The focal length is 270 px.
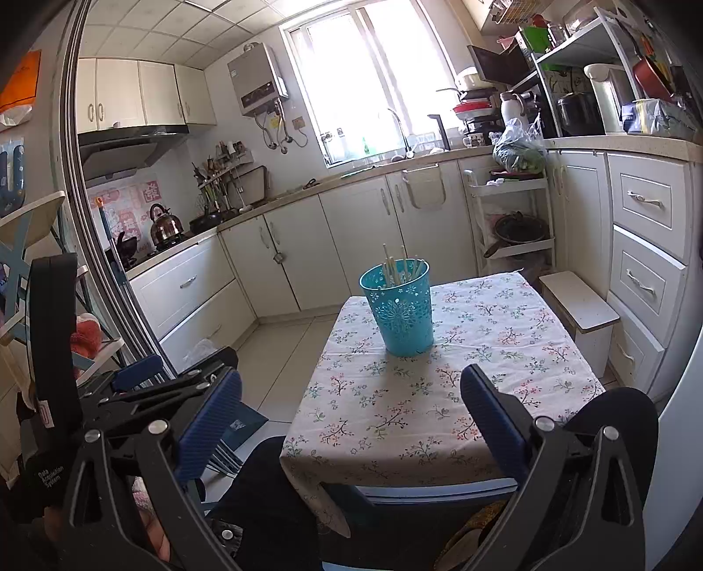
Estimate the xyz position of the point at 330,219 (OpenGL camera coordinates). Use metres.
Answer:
(-0.116, 0.404, -1.422)

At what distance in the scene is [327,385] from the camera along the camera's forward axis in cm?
49.7

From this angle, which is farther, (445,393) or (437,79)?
(437,79)

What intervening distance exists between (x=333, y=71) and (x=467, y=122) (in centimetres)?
105.8

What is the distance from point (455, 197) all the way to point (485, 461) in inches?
48.16

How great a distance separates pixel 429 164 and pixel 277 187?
123.6 cm

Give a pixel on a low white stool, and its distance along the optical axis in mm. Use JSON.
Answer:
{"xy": [580, 307], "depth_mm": 641}

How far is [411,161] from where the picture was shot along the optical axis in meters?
1.185

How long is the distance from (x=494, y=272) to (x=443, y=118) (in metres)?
1.189

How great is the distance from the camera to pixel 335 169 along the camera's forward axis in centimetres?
181.4

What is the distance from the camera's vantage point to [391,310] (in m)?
0.464

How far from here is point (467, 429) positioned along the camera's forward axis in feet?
1.032

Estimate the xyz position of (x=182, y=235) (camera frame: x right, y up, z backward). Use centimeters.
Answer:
(-113.0, 39.1, -152.3)

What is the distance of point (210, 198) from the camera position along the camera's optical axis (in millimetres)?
1883

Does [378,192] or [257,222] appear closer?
[378,192]

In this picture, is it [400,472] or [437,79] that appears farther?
[437,79]

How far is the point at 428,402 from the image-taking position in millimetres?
390

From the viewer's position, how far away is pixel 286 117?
1.660 meters
